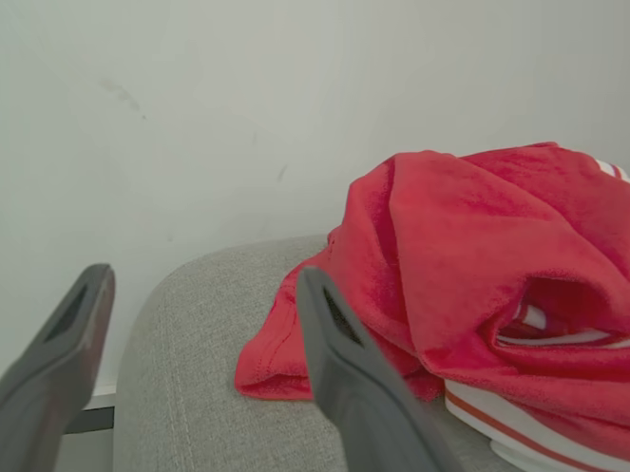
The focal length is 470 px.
[INFO] the spot at pixel (520, 115) behind the spot at pixel (226, 399) (depth) (cm): 34
[INFO] the spot at pixel (209, 319) behind the spot at pixel (604, 345) (depth) (cm): 10
[INFO] the spot at pixel (550, 136) behind the spot at pixel (53, 24) (depth) (cm): 24
[INFO] the spot at pixel (604, 345) to the spot at pixel (520, 115) straight line (cm): 44
[INFO] the spot at pixel (600, 410) camera range (cm): 16
[INFO] the spot at pixel (550, 136) → the spot at pixel (600, 410) length (cm): 50
[INFO] range the spot at pixel (53, 24) to the spot at pixel (209, 319) (cm): 29
